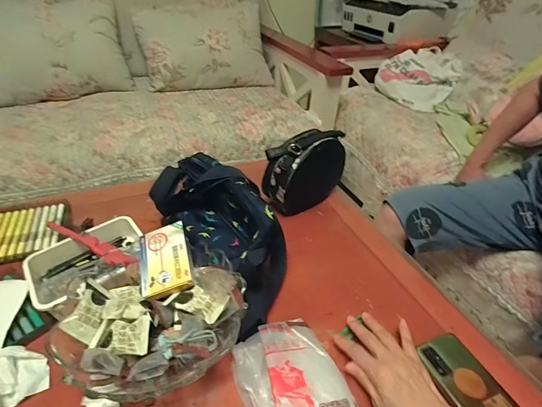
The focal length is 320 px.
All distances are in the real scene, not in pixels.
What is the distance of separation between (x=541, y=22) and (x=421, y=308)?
142.1cm

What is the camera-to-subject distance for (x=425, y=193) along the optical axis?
77.5cm

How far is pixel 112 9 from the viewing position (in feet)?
4.356

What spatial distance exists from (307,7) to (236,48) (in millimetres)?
708

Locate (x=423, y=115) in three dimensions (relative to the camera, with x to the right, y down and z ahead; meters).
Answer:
(0.576, -0.334, 1.256)

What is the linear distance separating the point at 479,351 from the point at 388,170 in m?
0.740

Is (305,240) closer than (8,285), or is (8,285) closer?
(8,285)

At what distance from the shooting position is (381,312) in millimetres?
503

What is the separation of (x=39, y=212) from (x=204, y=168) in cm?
37.9

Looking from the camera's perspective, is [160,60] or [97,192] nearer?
[97,192]

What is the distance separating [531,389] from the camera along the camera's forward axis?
42.4cm

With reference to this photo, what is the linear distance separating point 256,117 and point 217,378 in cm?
97.3

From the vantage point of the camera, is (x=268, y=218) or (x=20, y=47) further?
(x=20, y=47)

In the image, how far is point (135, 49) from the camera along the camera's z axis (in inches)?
57.00

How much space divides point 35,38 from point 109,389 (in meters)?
1.302

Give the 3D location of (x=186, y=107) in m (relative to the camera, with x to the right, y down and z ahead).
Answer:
(-0.321, -0.362, 1.231)

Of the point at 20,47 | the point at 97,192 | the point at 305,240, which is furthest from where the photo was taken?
the point at 20,47

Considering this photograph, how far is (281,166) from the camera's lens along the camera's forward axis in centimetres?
61.6

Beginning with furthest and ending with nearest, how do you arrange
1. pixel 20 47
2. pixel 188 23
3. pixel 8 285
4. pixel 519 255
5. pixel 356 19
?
1. pixel 356 19
2. pixel 188 23
3. pixel 20 47
4. pixel 519 255
5. pixel 8 285

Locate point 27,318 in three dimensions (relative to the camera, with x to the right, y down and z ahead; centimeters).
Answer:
(-35.0, 16.6, 45.4)

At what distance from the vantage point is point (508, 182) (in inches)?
31.30

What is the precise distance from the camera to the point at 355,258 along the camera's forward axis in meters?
0.596

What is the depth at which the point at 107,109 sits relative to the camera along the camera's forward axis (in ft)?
3.906
